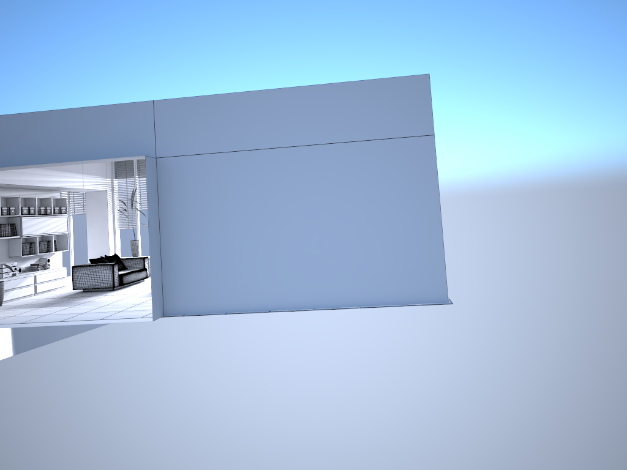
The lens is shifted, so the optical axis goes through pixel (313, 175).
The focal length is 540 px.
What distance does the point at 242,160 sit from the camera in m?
7.53

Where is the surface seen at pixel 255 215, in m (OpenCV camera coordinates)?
(-0.81, 0.56, 7.46)

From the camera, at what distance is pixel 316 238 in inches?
289

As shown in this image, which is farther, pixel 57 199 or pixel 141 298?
pixel 57 199

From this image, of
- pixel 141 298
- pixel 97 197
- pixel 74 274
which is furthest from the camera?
pixel 97 197

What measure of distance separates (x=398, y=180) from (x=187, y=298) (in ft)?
11.0

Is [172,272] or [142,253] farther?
[142,253]

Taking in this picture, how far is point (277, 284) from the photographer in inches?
290

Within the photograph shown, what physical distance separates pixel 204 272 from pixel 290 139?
2197mm

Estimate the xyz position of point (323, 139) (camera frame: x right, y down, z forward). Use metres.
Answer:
(0.14, -0.48, 7.40)

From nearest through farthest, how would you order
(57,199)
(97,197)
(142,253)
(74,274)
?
1. (74,274)
2. (57,199)
3. (97,197)
4. (142,253)

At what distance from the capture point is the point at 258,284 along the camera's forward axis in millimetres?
7398

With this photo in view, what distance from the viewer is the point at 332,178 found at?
7358 mm

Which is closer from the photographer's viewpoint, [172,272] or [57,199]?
[172,272]

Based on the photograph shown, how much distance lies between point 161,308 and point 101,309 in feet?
5.31

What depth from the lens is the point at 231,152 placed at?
7555mm

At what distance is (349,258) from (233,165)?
2053 millimetres

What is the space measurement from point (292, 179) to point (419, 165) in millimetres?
1726

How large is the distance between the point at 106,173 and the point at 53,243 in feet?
8.31

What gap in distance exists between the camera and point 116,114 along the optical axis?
780 centimetres

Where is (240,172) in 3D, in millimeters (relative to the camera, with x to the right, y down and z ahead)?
(-1011, -30, 7522)

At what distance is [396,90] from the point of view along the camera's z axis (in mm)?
7317

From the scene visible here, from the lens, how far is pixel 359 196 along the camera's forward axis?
7.30 m
